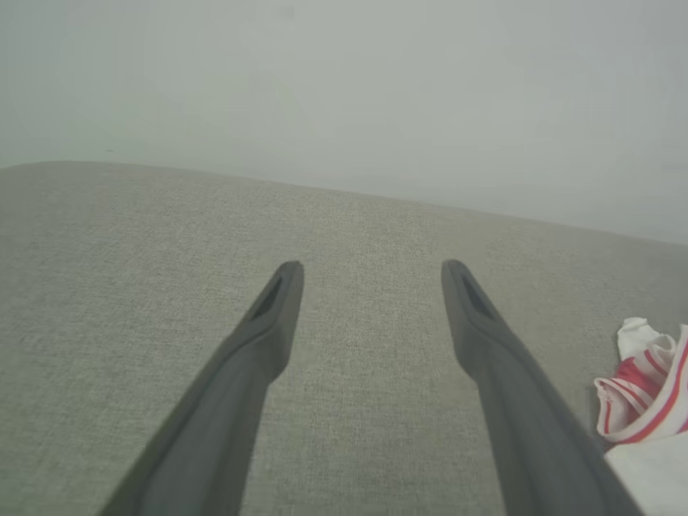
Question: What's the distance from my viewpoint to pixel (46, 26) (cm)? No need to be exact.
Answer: about 47 centimetres

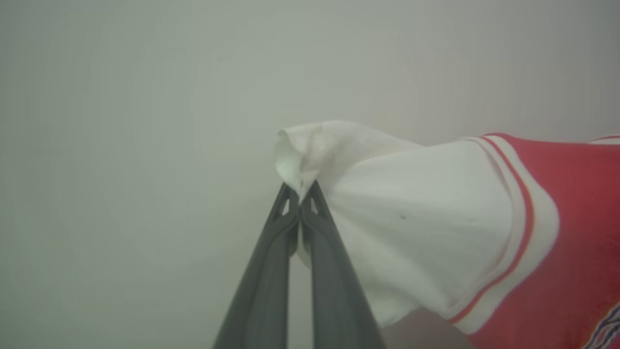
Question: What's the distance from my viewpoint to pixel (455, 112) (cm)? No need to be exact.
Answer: about 23 centimetres

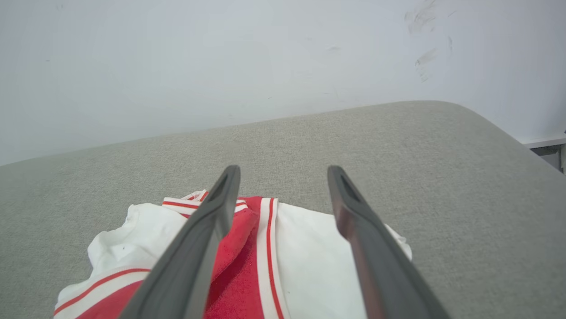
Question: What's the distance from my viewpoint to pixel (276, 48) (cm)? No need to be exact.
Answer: about 48 centimetres

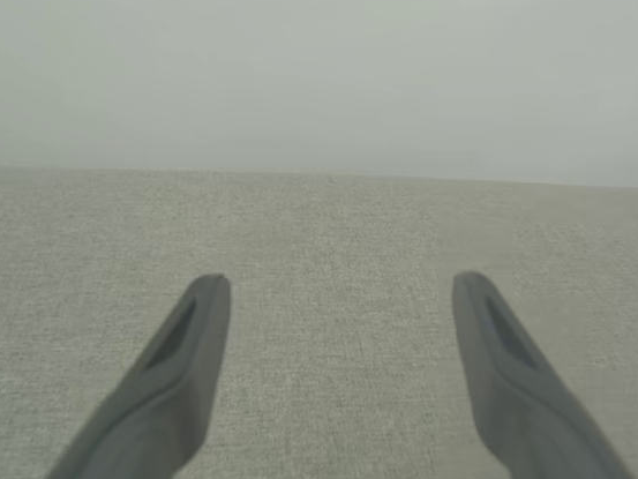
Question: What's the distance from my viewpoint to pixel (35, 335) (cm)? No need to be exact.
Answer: about 26 centimetres

